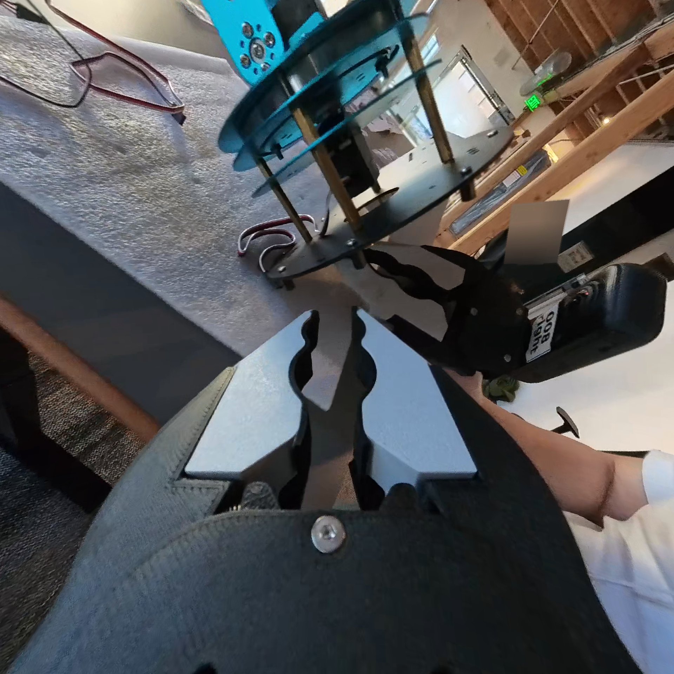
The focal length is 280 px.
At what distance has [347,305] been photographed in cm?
24.7

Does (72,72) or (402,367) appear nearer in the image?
(402,367)

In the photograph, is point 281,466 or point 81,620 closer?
point 81,620

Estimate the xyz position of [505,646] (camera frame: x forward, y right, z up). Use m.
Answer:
(0.039, 0.023, -0.042)

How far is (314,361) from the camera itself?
19.0cm

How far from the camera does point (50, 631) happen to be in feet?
0.142

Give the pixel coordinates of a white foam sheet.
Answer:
(146,182)

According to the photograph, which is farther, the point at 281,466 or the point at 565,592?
the point at 281,466

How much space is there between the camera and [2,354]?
16.32 inches

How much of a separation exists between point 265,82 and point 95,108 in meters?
0.152

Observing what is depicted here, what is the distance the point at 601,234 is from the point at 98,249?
19.661 ft

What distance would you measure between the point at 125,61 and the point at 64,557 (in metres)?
1.108

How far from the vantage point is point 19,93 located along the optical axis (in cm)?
14.7

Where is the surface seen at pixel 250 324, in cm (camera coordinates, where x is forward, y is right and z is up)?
(17.1, -5.2, 0.8)

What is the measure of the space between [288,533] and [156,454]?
40mm

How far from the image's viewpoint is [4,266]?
0.111 meters

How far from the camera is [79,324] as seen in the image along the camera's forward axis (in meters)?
0.117

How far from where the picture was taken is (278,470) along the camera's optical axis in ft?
0.229

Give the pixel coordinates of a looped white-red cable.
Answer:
(270, 224)

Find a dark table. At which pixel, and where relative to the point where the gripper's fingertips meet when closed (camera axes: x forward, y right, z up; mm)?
(91, 291), offset (-27, -109, 6)
